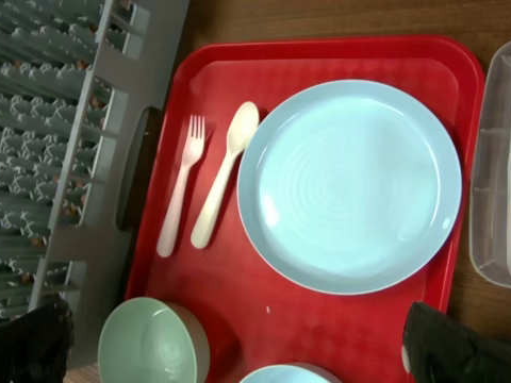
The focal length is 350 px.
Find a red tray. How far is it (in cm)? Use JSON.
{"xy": [274, 322], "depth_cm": 32.0}
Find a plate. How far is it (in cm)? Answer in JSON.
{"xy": [349, 184], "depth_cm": 30.1}
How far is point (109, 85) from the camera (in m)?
0.35
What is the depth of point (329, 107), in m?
0.32
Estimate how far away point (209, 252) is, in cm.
35.9
